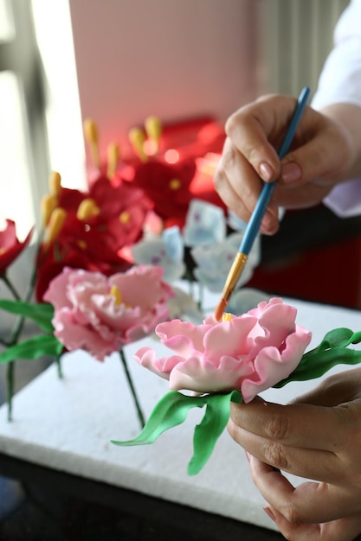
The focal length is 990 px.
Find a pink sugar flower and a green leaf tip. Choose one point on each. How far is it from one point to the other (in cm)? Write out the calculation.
Pink sugar flower: pixel (230, 350), depth ≈ 52.7 cm
Green leaf tip: pixel (178, 415), depth ≈ 54.3 cm
Offset across the image ≈ 4.6 cm
Depth offset = 54.3 − 52.7 = 1.6 cm
Distance = √(offset across the image² + depth offset²) = √(4.6² + 1.6²) = 4.9 cm
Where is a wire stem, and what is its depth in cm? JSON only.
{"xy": [132, 390], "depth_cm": 78.6}
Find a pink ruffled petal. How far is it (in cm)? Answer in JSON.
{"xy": [209, 374], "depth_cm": 52.0}
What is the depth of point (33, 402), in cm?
86.7
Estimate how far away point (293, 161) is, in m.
0.83
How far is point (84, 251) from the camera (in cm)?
86.5
